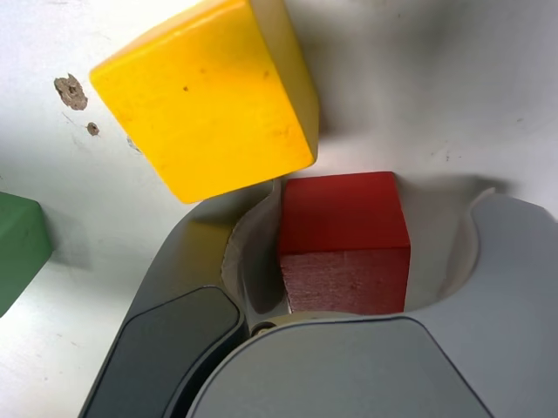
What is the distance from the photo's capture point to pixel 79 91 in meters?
0.12

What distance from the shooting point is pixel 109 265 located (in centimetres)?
18.5

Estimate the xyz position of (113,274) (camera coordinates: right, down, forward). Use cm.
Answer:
(-9.1, 3.7, 19.0)

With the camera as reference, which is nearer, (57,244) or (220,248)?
(220,248)

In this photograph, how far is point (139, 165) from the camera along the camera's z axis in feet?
0.46

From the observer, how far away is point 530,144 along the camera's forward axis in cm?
11.5

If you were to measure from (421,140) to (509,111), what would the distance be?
0.03 meters

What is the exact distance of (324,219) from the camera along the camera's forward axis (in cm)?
11.3

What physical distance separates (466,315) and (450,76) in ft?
0.25

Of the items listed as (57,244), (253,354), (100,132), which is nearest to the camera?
(253,354)

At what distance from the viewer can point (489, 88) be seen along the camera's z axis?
4.14 inches

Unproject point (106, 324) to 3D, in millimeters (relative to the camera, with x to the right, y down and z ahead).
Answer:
(-115, 78, 229)

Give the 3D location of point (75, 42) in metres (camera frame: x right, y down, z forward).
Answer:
(-0.065, -0.054, 0.109)

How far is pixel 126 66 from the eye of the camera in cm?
7.1

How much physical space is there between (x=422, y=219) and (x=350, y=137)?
5.0cm

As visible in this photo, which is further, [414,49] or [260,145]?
[414,49]

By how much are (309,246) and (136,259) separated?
0.369ft

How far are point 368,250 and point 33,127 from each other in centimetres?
13.4

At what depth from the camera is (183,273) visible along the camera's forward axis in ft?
0.26

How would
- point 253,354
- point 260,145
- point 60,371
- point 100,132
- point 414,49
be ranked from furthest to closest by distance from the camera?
point 60,371
point 100,132
point 414,49
point 260,145
point 253,354

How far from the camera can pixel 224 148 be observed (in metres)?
0.08

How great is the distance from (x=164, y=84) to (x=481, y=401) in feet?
0.26
